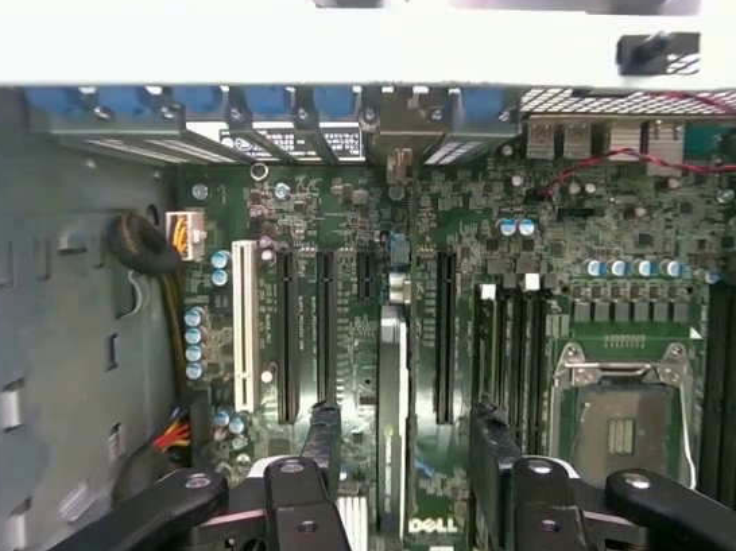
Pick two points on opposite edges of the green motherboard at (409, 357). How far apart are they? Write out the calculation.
Actual size ~ 26.8 cm
Edge pixels: (194, 371), (706, 339)
Apparent size = sqrt((706 - 194)**2 + (371 - 339)**2) = 513 px
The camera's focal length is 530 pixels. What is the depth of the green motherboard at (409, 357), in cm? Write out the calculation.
Distance = focal length * actual size / apparent size = 530 * 26.8 / 513 = 27.7 cm
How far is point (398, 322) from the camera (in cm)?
20.9
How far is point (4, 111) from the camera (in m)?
0.152
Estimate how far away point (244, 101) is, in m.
0.158
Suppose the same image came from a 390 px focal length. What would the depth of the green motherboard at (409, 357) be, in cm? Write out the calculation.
Distance = focal length * actual size / apparent size = 390 * 26.8 / 513 = 20.4 cm
